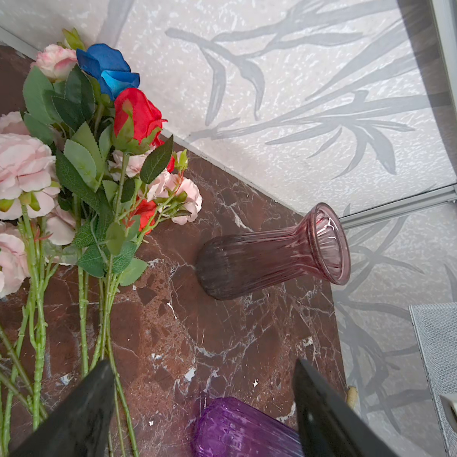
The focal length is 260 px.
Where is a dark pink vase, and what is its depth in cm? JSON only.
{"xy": [243, 262], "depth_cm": 37.6}
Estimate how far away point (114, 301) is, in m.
0.333
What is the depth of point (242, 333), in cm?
47.9
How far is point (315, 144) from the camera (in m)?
0.550
